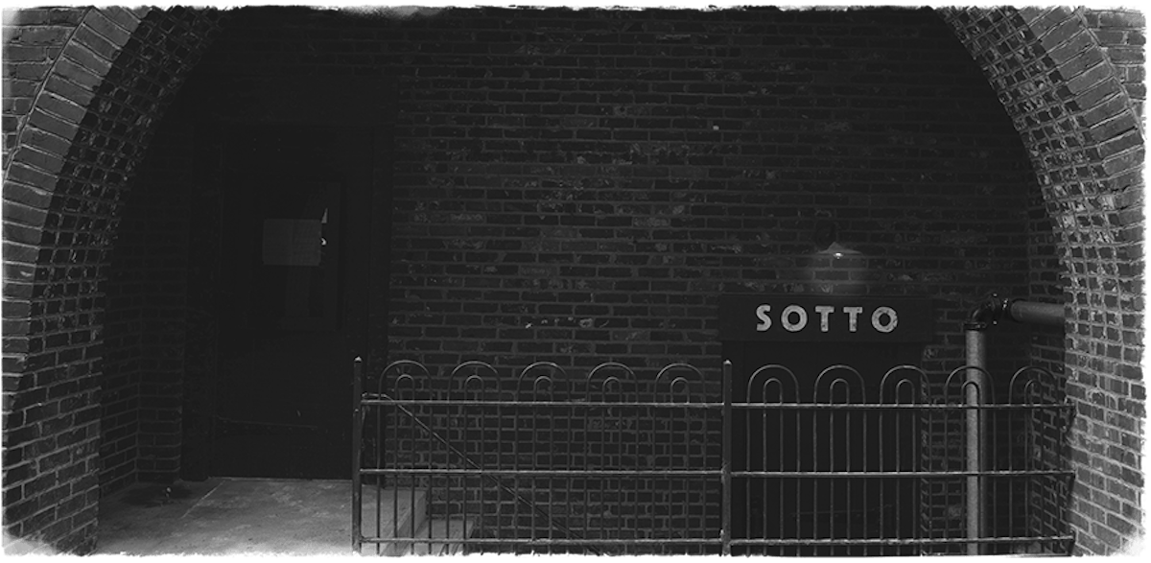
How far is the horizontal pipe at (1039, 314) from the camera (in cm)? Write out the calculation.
Edges: (1007, 310), (1065, 315)
True size ~ 36.8 cm
Apparent size = sqrt((1065 - 1007)**2 + (315 - 310)**2) = 58 px
Focal length ~ 960 px
Depth = focal length * true size / apparent size = 960 * 36.8 / 58 = 609.1 cm
